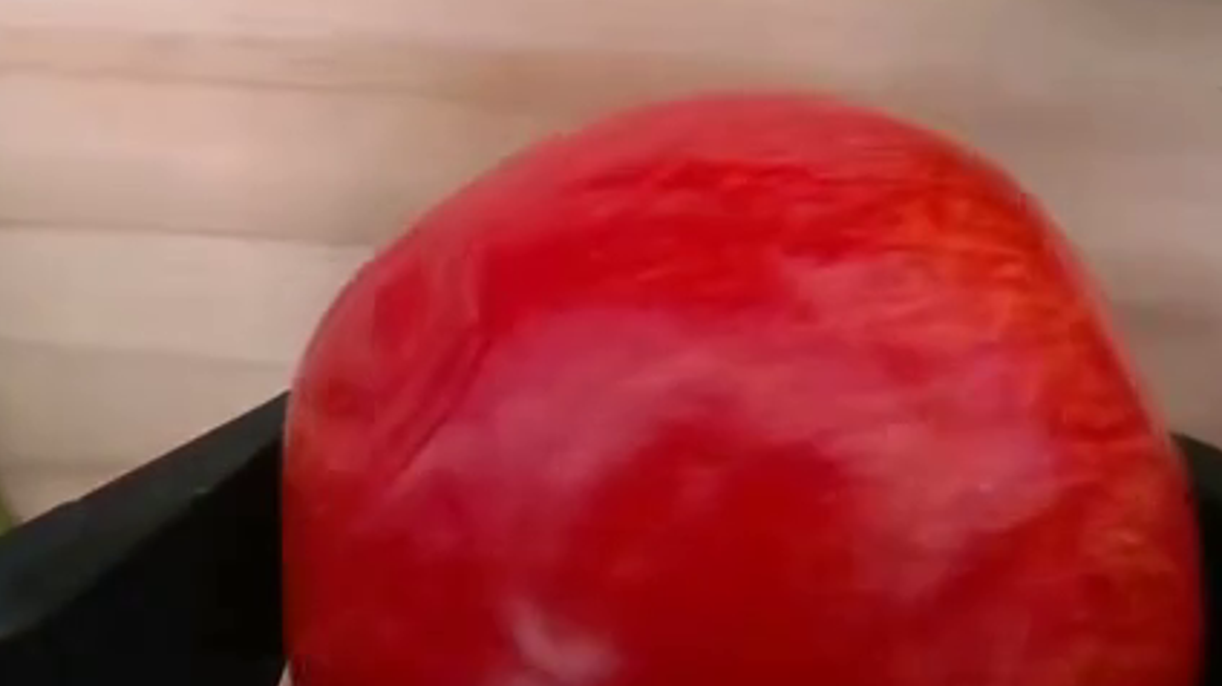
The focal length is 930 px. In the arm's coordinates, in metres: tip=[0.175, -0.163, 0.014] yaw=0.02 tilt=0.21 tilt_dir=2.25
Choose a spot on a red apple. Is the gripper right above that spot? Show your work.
Red apple: at (736, 456)
Where the gripper would land: (686, 413)
Gap right in the picture ≈ 0.005 m
Gap up in the picture ≈ 0.015 m (measured parallel to the ground, though from here the point appears below the landing spot)
Picture right, in the arm's axes = (cos(yaw), sin(yaw)) = (cos(0.02), sin(0.02)) = (1.000, 0.020)
Picture up, in the arm's axes = (-sin(yaw), cos(yaw)) = (-0.020, 1.000)
Move = gap right · picture right + gap up · picture up = 0.005 · (1.000, 0.020) + 0.015 · (-0.020, 1.000) = (0.005, 0.015) m
Goal = tip + move = (0.175, -0.163) + (0.005, 0.015) = (0.180, -0.148) m
Distance to move = √(0.005² + 0.015²) = 0.016 m
Lined up (within 0.02 m)? 0.016 < 0.02, so yes
